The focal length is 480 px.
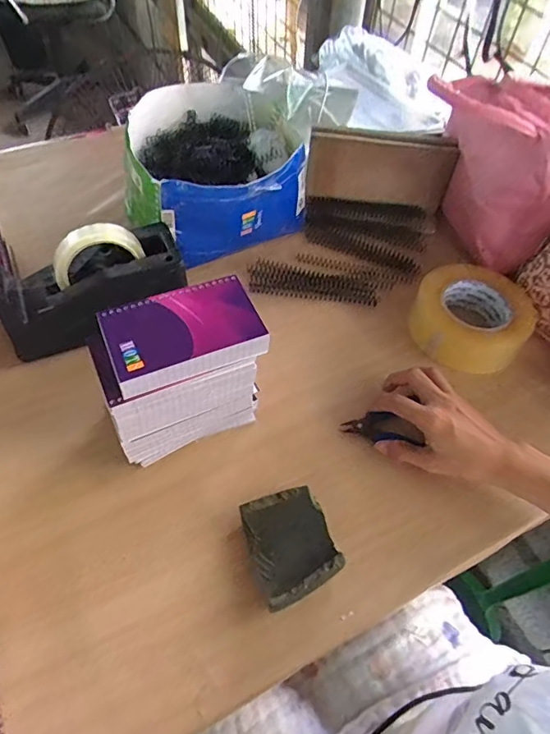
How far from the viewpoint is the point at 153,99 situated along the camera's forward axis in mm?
655

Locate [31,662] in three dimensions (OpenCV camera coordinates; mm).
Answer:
(-196, 238, 390)

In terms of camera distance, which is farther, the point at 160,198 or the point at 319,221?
the point at 319,221

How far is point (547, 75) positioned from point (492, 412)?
47.3 cm

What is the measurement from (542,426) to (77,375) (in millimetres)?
525

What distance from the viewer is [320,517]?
44.6cm

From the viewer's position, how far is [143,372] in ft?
1.276

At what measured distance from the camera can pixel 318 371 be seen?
57.4 cm

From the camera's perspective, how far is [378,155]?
701 mm

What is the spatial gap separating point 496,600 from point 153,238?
109.9 centimetres

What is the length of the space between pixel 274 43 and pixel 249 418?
1.136m

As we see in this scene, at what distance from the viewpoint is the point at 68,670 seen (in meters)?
0.391

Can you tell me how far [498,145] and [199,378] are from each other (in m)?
0.466

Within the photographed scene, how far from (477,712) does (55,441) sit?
1.373 ft

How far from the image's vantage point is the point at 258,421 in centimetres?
52.2

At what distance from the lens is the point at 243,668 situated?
0.394 metres

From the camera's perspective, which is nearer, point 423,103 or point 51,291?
point 51,291

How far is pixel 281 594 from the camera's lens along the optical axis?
39.6 centimetres

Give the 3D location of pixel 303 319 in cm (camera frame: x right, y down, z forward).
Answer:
(3.5, -5.9, 60.2)

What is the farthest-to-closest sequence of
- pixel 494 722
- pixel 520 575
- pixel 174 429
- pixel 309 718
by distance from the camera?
1. pixel 520 575
2. pixel 309 718
3. pixel 174 429
4. pixel 494 722

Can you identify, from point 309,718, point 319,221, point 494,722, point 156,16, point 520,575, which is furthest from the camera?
point 156,16

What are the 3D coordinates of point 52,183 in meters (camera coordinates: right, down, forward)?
(-0.345, -0.284, 0.749)
